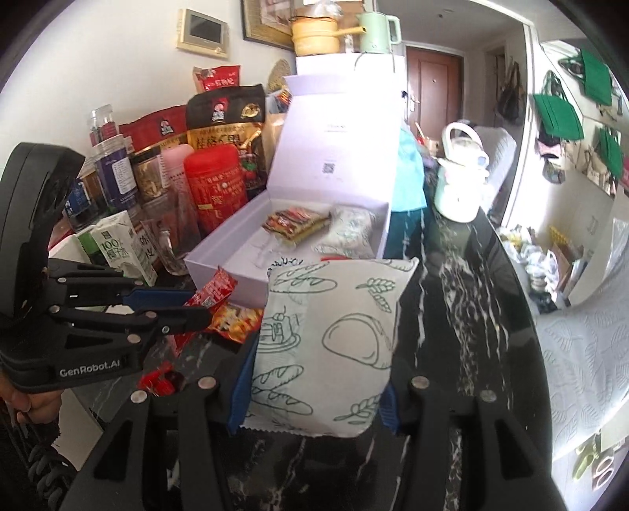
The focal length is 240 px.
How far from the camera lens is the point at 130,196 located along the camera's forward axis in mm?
278

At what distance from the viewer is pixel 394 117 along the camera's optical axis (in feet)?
1.128

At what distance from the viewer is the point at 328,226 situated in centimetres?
39.4

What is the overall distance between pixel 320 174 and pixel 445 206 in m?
0.251

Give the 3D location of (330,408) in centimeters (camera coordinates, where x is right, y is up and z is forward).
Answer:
(0.6, -4.6, 7.3)

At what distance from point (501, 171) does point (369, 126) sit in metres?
0.422

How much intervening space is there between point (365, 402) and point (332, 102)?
0.478 meters

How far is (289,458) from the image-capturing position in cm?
15.6

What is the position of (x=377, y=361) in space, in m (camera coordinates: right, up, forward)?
(0.023, -0.031, 0.079)

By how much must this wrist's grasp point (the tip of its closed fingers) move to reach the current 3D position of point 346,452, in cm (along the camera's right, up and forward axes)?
(2.8, -11.2, 2.8)

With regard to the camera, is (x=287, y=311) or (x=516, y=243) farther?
(x=516, y=243)

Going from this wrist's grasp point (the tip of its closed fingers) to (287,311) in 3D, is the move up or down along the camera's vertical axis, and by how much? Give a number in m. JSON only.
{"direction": "up", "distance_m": 0.020}

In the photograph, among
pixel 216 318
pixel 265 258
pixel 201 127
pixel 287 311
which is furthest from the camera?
pixel 201 127

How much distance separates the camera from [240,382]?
0.261 ft

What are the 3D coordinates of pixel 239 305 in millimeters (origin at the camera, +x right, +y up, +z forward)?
(-87, -40, 281)

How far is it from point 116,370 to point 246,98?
0.472m

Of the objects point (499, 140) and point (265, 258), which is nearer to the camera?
point (265, 258)

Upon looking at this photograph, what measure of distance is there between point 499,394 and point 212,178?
0.481 meters

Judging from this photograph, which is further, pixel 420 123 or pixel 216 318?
pixel 420 123

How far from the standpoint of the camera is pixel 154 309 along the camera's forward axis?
121mm

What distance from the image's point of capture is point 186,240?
0.325m

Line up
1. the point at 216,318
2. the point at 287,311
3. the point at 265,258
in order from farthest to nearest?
the point at 265,258, the point at 216,318, the point at 287,311

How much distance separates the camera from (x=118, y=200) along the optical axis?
263 millimetres

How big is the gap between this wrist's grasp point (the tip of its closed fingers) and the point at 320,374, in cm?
4.9

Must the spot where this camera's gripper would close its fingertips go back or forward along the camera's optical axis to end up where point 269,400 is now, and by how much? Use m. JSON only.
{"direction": "back", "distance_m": 0.047}

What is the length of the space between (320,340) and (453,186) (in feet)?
1.378

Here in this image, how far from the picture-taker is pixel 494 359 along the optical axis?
0.200 m
